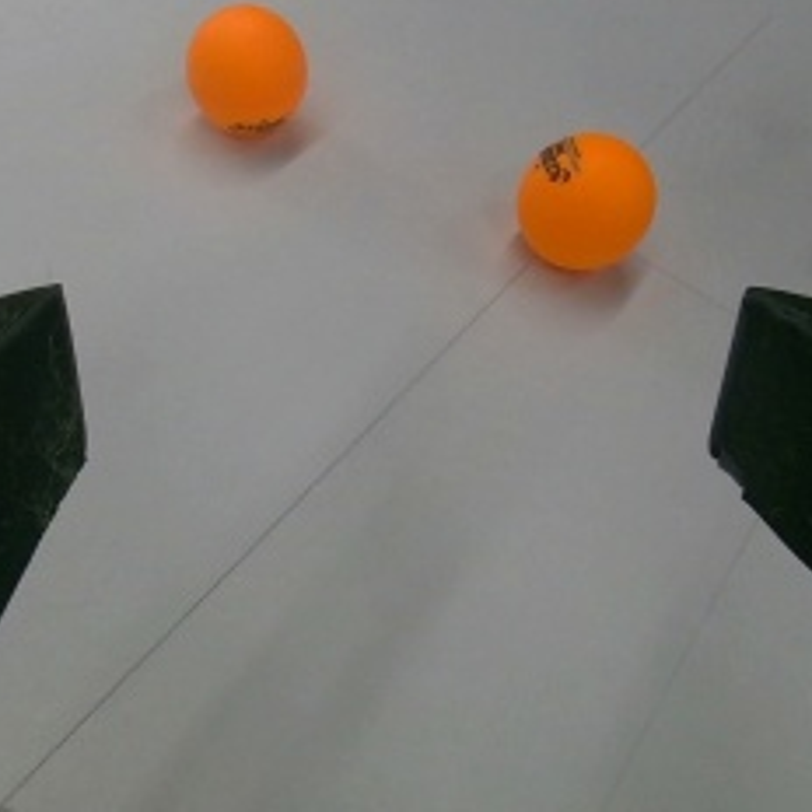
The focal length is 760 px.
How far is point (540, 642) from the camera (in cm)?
17.3
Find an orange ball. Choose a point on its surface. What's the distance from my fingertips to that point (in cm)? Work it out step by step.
Where the fingertips would meet: at (382, 359), depth: about 10.8 cm
Orange ball: at (589, 190), depth: about 21.2 cm
Forward = object depth - fingertip depth = 21.2 - 10.8 = 10.4 cm
Right of the fingertips: about 6.2 cm
Down from the fingertips: about -5.2 cm
Straight-line distance = sqrt(forward^2 + right^2 + down^2) = sqrt(10.4^2 + 6.2^2 + (-5.2)^2) = 13.2 cm
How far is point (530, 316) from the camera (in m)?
0.229
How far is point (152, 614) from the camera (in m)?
0.168
